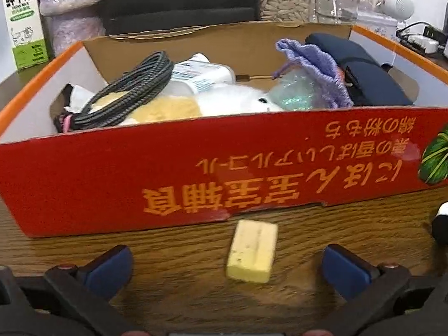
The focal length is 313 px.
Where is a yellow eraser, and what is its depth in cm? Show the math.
Position in the image: (253, 255)
Edges: (230, 246), (274, 256)
Size in pixels = √((274 − 230)² + (256 − 246)²) = 45 px
True size ≈ 2.2 cm
Distance = focal length × true size / size in pixels = 313 × 2.2 / 45 = 15.3 cm
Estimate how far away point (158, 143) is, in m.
0.137
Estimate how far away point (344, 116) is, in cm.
14.2
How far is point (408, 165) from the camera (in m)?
0.174
